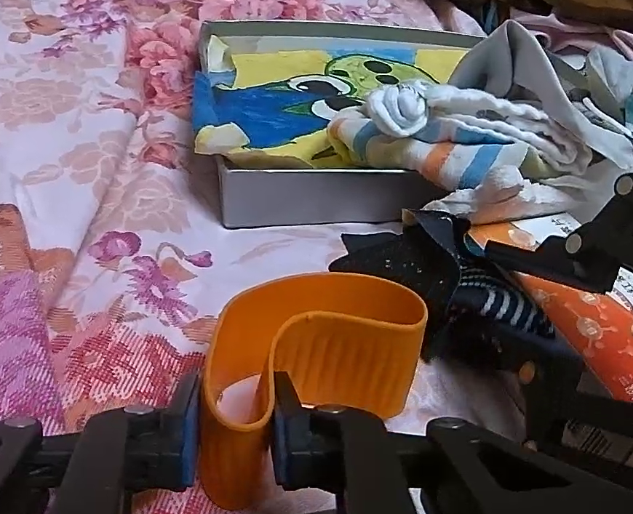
Q: Need depth of the point at x=315, y=341 from the camera.
A: 0.158m
B: 0.668m
C: 0.325m
A: A
Q: Need depth of the point at x=14, y=384 from the camera.
A: 0.123m
B: 0.032m
C: 0.239m
D: 0.063m
A: A
Q: Need depth of the point at x=382, y=299 from the camera.
A: 0.338m
B: 0.177m
A: B
Q: Need depth of the point at x=348, y=75 from the camera.
A: 0.458m
B: 0.879m
C: 1.687m
D: 3.239m
A: A
Q: Need depth of the point at x=392, y=400 from the camera.
A: 0.165m
B: 0.077m
A: A
Q: Need depth of the point at x=273, y=214 from the camera.
A: 0.283m
B: 0.568m
A: A
Q: Could you estimate how far the point at x=289, y=122 is from the camera?
A: 0.382m
B: 0.216m
C: 0.673m
A: A
Q: Give the 3D distance separating the point at x=315, y=341 and the point at x=392, y=400.
A: 0.015m
B: 0.147m
C: 0.069m
D: 0.032m
A: D
